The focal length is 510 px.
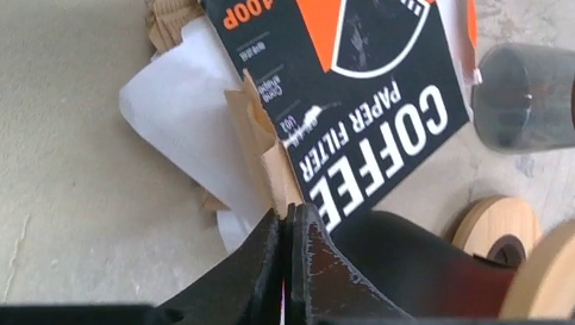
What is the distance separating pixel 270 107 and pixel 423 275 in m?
0.124

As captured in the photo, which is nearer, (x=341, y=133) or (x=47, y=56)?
(x=47, y=56)

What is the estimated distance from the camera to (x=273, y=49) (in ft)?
0.706

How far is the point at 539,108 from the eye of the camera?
1.136ft

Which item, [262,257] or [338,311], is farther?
[262,257]

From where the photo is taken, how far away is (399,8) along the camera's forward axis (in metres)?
0.257

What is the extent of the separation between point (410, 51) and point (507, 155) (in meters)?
0.203

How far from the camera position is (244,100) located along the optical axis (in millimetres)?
187

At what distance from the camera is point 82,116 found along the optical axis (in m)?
0.228

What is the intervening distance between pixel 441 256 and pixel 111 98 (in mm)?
185

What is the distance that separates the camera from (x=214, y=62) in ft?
0.668

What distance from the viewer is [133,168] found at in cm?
24.4

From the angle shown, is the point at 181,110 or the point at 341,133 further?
the point at 341,133

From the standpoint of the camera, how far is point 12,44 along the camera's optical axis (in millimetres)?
209

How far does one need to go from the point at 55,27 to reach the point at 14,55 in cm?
2.0

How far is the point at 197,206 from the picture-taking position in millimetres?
264

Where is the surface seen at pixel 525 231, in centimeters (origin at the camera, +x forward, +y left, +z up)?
(40.2, -19.1, -5.5)

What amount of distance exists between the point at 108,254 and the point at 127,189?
3.0 centimetres

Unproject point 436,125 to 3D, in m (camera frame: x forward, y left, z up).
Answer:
(0.285, -0.085, 0.021)

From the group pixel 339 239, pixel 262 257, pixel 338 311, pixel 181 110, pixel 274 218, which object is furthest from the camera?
pixel 339 239

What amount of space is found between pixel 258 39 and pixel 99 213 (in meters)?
0.107

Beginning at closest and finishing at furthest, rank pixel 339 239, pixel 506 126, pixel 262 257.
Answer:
pixel 262 257
pixel 339 239
pixel 506 126

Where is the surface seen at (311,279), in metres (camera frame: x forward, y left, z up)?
(0.091, -0.004, -0.020)
